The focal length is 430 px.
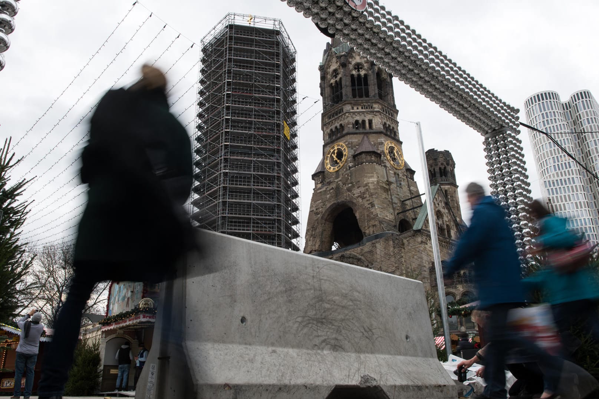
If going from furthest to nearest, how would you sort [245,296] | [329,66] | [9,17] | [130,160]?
1. [329,66]
2. [9,17]
3. [245,296]
4. [130,160]

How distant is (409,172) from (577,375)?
114ft

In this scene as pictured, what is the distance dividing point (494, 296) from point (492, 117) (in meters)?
11.4

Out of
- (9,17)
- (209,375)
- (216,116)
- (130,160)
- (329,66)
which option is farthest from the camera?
(329,66)

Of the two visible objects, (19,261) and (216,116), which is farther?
(216,116)

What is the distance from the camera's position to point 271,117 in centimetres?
3291

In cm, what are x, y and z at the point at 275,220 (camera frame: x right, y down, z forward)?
(-165, 145, 2966)

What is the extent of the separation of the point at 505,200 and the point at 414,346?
33.0ft

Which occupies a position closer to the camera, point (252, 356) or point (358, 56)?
point (252, 356)

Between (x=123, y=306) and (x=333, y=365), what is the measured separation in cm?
1082

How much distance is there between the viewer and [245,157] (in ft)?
101

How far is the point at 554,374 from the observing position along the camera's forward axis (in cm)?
266

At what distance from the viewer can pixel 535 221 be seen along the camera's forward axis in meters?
3.84

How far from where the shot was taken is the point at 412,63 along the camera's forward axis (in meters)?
10.9

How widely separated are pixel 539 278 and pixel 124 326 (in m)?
11.8

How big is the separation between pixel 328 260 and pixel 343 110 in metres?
33.7

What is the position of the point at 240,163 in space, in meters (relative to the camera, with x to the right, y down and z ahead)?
(-4.25, -2.58, 30.89)

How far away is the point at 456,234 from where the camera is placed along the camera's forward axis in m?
32.8

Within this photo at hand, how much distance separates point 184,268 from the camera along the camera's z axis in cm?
236

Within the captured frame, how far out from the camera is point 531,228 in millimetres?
10727

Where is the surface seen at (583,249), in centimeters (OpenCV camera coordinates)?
(223, 39, 334)

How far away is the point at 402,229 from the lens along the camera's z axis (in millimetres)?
32562

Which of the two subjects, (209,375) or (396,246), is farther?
(396,246)
